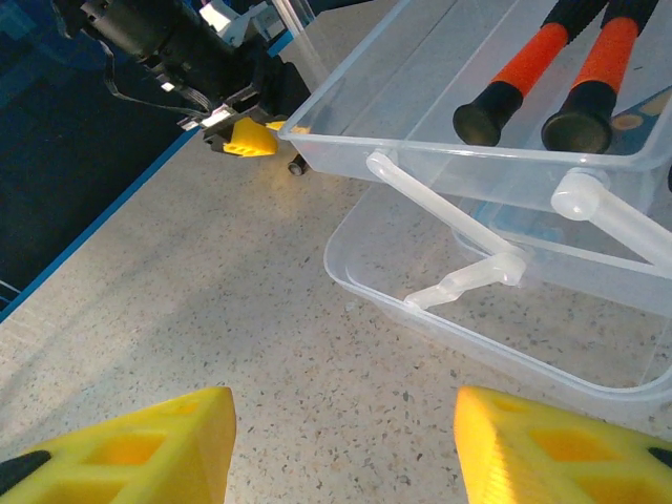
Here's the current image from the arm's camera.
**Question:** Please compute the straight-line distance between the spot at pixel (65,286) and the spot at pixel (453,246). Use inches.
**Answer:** 18.8 in

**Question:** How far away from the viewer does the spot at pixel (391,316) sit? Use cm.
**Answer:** 24.3 cm

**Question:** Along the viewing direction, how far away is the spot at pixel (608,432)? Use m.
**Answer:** 0.067 m

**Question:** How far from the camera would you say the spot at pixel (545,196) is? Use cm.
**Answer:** 9.5 cm

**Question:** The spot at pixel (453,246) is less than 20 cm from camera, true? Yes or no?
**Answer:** no

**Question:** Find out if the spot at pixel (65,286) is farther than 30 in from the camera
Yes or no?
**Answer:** no

